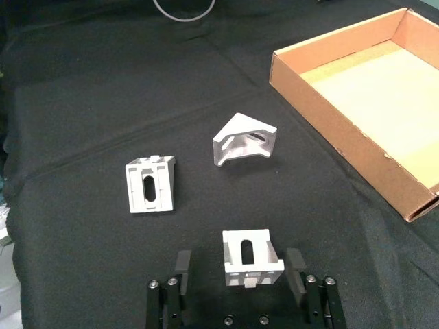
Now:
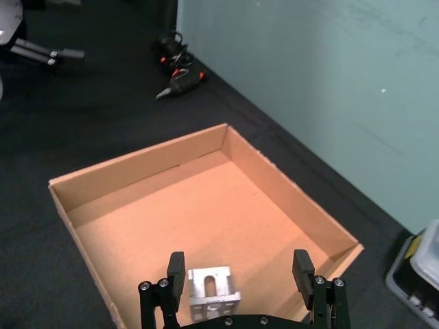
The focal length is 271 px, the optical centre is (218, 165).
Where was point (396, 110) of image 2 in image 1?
out of view
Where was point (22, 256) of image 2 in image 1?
[256, 110]
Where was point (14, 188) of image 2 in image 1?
[232, 69]
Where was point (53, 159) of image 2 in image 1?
[250, 50]
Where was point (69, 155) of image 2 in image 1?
[261, 47]
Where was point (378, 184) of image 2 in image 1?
out of view
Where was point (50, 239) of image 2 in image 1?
[270, 101]
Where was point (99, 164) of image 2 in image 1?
[305, 42]
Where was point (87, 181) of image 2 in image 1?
[295, 56]
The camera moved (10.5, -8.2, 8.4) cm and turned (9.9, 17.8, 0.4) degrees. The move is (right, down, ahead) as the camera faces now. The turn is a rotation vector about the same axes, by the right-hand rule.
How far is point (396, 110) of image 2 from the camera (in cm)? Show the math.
Match in image 1: out of view, so can't triangulate
Depth by eye ≈ 54.1 cm
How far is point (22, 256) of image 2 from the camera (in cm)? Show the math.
Match in image 1: (256, 110)
Lens distortion: small
With the camera's turn undone = (256, 110) rotated by (-9.9, -17.8, -0.4) degrees = (171, 158)
Parallax in x = 171 - 22 = 149 px
Pixels from centre = 171 - 218 = -47 px
Depth = (focal length · move right - pixels from centre · move ahead) / parallax = (271 · 10.5 - (-47) · 8.4) / 149 = (2845.5 - (-394.8)) / 149 = 3240.3 / 149 = 21.7 cm
